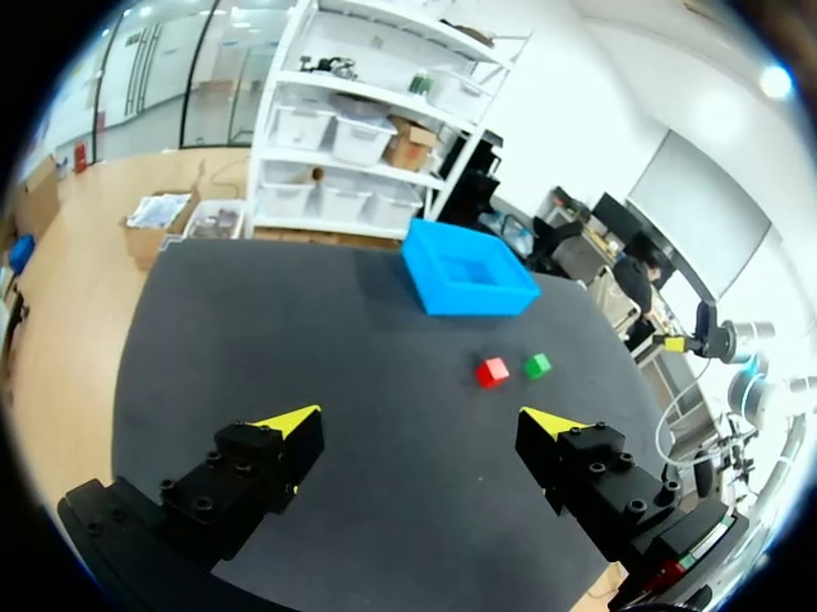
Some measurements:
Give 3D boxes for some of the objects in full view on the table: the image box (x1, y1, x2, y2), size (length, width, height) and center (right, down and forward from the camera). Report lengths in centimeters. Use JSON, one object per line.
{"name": "red cube", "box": [476, 358, 509, 389], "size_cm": [3.4, 3.2, 2.7], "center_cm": [11.3, 9.6, 35.2]}

